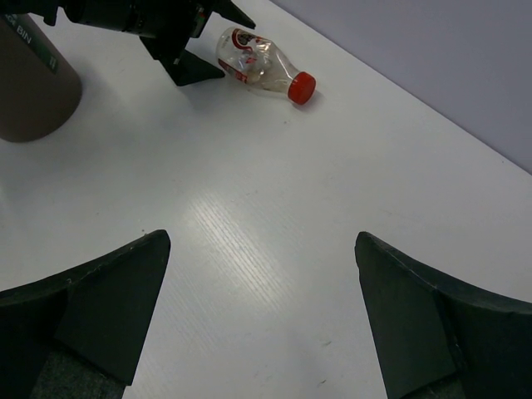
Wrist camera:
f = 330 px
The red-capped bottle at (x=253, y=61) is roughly 63mm across.
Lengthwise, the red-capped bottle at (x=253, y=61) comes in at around 150mm.
